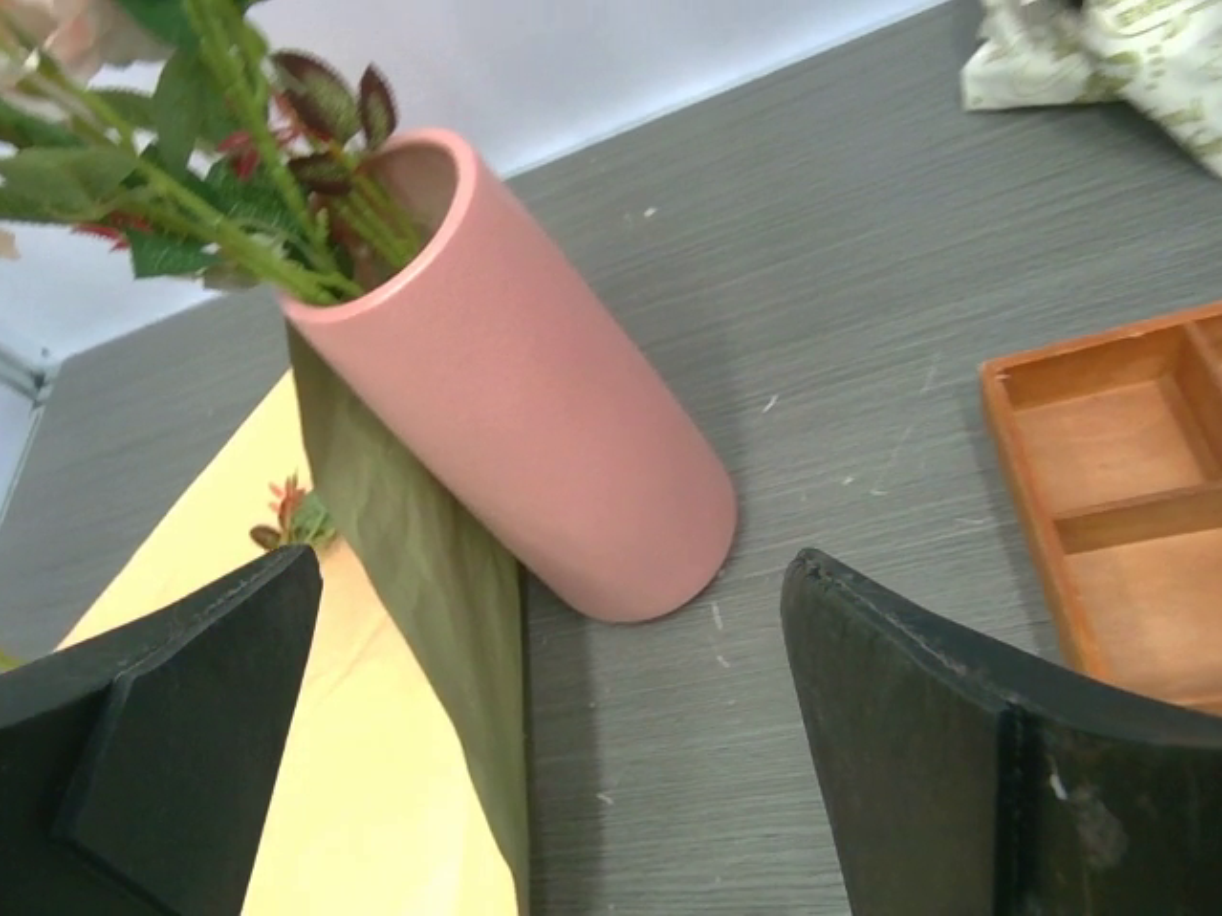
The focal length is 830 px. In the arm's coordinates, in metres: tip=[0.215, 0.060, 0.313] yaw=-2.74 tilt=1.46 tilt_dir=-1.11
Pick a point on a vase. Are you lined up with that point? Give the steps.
Vase: pixel (482, 350)
Where the gripper would land if lowered straight down: (841, 825)
Error right in the picture ≈ -0.059 m
Error up in the picture ≈ 0.126 m
Picture right, in the arm's axes = (cos(yaw), sin(yaw)) = (cos(-2.74), sin(-2.74)) = (-0.920, -0.391)
Picture up, in the arm's axes = (-sin(yaw), cos(yaw)) = (0.391, -0.920)
Move = error right * picture right + error up * picture up = -0.059 * (-0.920, -0.391) + 0.126 * (0.391, -0.920) = (0.104, -0.093) m
New position = tip + move = (0.215, 0.060) + (0.104, -0.093) = (0.319, -0.033) m
Distance to move = sqrt(0.104^2 + (-0.093)^2) = 0.140 m
Lined up (within 0.02 m)? 0.140 >= 0.02, so no
